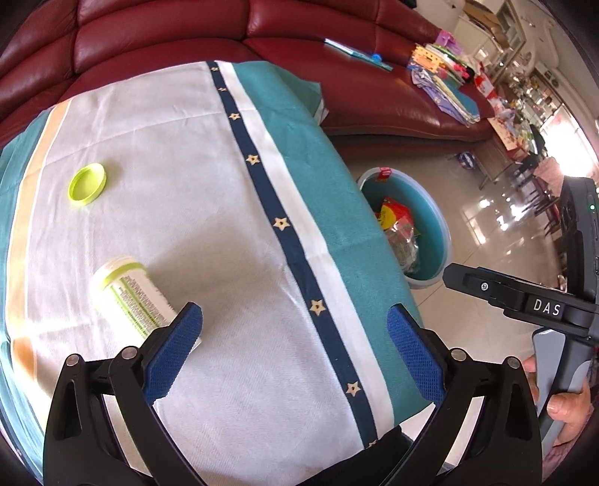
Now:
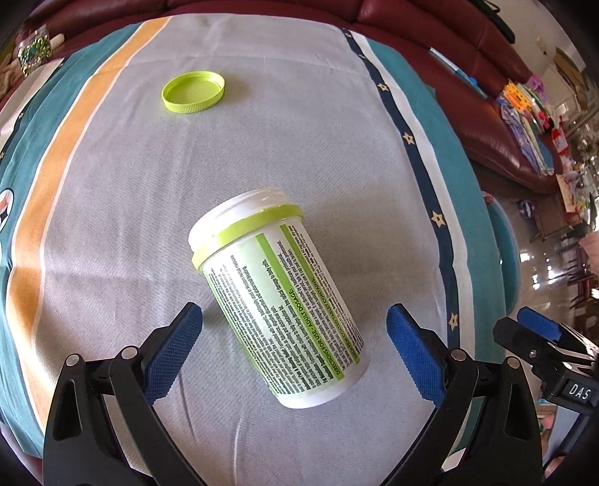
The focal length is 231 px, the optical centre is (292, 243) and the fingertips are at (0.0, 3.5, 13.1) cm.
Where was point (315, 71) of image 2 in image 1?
[172, 128]
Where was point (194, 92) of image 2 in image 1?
[87, 187]
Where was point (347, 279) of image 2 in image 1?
[199, 296]
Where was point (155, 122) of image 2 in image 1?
[70, 216]
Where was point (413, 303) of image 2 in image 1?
[261, 301]
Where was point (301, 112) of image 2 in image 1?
[156, 176]
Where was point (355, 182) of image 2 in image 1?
[198, 221]
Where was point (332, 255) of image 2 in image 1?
[184, 282]
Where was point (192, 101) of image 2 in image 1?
[87, 194]
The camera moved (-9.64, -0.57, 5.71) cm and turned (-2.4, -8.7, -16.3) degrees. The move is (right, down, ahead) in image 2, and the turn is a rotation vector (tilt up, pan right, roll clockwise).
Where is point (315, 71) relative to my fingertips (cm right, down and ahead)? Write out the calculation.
Match in image 1: (172, 128)
Lens distortion: too large to triangulate
Estimated depth ≈ 20.4 cm
Right of the camera ≈ 2.5 cm
Down from the camera ≈ -19.2 cm
Offset = (right, down, depth) - fingertips = (2.5, -19.2, 20.4) - (0.0, 3.5, 13.1) = (2.5, -22.7, 7.3) cm
If I closed now, would that point be between the fingertips? no
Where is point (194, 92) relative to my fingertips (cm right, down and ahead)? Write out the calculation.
Match in image 1: (87, 187)
Lens distortion: too large to triangulate
Estimated depth ≈ 16.0 cm
Right of the camera ≈ -8.8 cm
Down from the camera ≈ -13.5 cm
Offset = (right, down, depth) - fingertips = (-8.8, -13.5, 16.0) - (0.0, 3.5, 13.1) = (-8.8, -17.0, 2.9) cm
If I closed now, would that point be between the fingertips? no
